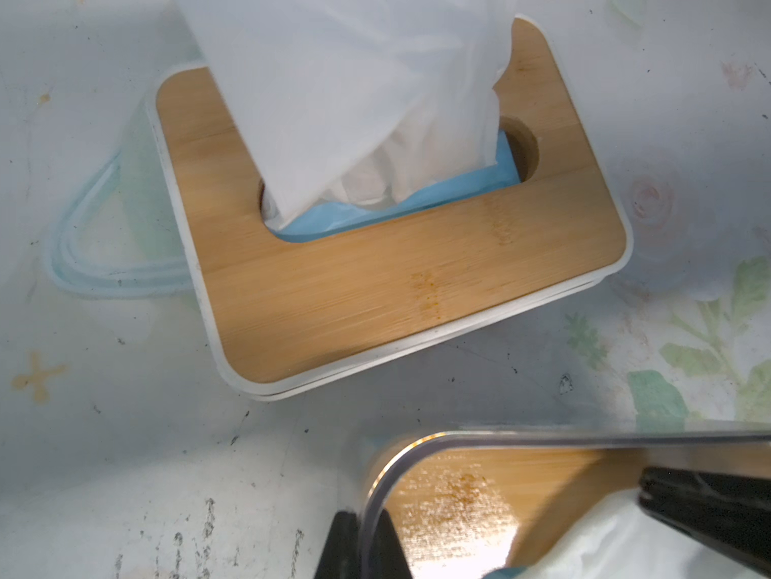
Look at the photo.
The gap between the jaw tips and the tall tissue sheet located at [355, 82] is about 9.7 centimetres.
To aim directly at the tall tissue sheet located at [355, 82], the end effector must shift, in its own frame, up.
